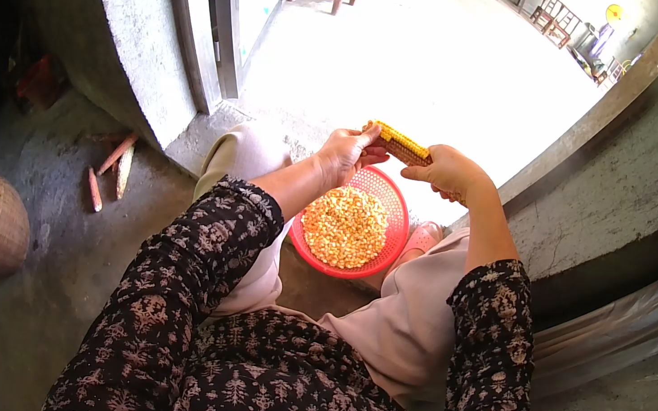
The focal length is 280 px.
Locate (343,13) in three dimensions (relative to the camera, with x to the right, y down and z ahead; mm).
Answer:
(67, -1147, 1355)

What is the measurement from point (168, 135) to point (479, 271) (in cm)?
95.7

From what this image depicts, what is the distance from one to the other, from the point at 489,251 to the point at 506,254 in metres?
0.02

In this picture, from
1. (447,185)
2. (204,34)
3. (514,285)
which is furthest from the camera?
(204,34)

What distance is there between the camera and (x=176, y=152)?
833 millimetres

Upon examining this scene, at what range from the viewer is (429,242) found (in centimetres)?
72.7

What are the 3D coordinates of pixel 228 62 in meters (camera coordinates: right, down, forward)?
(-0.325, -0.461, 0.763)

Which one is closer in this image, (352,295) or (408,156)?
(408,156)

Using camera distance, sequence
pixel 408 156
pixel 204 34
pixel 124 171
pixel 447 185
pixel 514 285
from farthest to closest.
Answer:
pixel 124 171
pixel 204 34
pixel 408 156
pixel 447 185
pixel 514 285

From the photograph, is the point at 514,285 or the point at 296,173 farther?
the point at 296,173

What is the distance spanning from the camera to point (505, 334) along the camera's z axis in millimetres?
219

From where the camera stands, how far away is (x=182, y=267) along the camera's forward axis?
0.744 feet

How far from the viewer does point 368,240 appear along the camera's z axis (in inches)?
28.80

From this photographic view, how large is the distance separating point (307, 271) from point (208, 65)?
0.70 m

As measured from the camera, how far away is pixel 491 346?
22.7cm

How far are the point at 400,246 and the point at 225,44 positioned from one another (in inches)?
30.45

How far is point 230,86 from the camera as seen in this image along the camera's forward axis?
33.48 inches

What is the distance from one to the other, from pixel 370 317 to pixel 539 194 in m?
0.40

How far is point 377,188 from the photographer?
0.80 m

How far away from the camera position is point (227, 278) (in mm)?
290

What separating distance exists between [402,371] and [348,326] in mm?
114

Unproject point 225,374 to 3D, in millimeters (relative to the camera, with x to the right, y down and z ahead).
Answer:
(-92, 144, 195)

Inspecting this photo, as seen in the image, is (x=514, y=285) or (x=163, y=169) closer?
(x=514, y=285)
